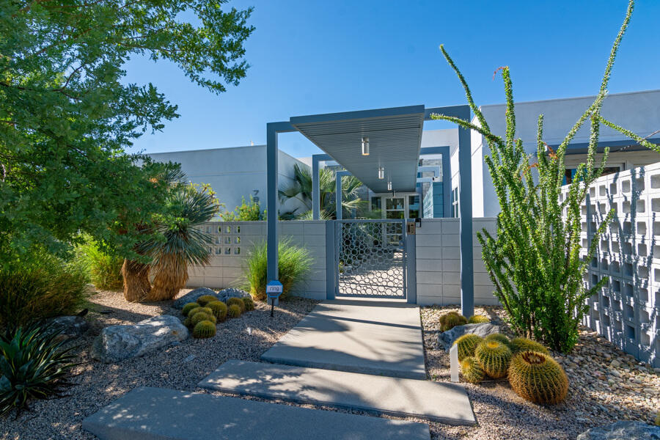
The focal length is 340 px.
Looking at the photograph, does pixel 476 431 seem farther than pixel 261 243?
No

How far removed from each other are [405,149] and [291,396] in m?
5.29

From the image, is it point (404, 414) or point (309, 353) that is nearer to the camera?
point (404, 414)

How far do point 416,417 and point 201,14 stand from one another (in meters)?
5.66

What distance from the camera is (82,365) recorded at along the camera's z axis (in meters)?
3.20

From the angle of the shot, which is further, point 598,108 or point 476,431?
point 598,108

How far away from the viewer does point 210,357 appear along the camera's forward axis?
341 centimetres

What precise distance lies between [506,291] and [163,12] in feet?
19.0

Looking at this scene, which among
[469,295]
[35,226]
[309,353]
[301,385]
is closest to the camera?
[35,226]

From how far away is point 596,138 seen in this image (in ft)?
11.0

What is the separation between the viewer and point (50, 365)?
2.73 metres

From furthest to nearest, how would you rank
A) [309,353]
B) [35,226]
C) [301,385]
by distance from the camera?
[309,353]
[301,385]
[35,226]

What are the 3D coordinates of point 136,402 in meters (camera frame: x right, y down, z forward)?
(-1.42, 1.34, 2.47)

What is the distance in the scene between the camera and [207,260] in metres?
5.92

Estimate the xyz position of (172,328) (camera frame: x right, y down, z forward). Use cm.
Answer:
(-179, 123, 384)

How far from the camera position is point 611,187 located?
353cm

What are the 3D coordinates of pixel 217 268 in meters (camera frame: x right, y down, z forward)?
(-2.28, 0.97, 6.82)

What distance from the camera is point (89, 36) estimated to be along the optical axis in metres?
2.60

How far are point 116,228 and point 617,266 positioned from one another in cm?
499

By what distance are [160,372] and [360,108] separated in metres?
3.75

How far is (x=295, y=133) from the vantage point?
5.86m

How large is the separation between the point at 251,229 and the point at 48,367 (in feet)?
13.6

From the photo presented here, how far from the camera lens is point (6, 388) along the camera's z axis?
247 centimetres
